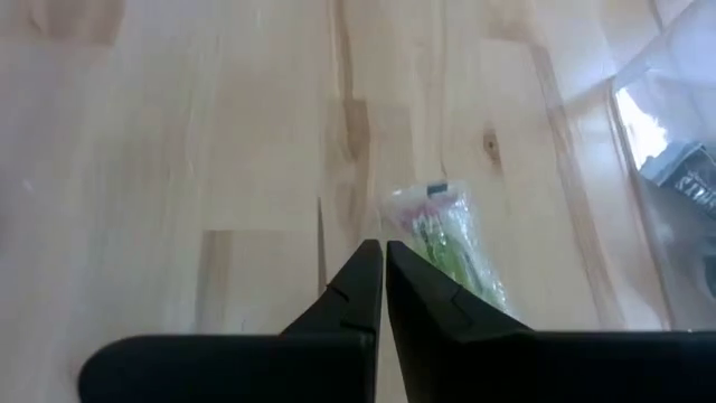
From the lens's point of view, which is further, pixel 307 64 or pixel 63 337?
pixel 307 64

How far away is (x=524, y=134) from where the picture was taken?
0.598 feet

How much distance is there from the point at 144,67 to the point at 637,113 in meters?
0.252

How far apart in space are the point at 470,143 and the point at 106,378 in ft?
0.543

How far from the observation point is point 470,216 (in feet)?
0.526

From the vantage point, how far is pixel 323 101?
16.6 cm

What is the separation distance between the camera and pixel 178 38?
0.531ft

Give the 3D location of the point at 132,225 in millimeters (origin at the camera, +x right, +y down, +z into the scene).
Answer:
(-82, 9, 132)

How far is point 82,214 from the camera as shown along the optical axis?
0.130 meters

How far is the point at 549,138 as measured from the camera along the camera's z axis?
0.606 feet

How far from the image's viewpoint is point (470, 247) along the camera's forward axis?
154mm

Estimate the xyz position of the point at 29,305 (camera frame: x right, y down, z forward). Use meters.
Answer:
(-0.106, 0.034, 0.117)

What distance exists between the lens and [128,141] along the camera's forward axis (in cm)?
14.2

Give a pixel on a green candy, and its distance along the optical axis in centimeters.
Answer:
(440, 237), 15.3 centimeters

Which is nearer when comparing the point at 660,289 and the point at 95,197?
the point at 95,197

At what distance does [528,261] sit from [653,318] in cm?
6.4

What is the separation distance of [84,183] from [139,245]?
3.2 centimetres

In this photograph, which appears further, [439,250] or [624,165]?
[624,165]
